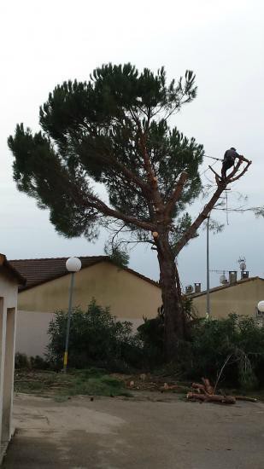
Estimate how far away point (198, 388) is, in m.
14.289
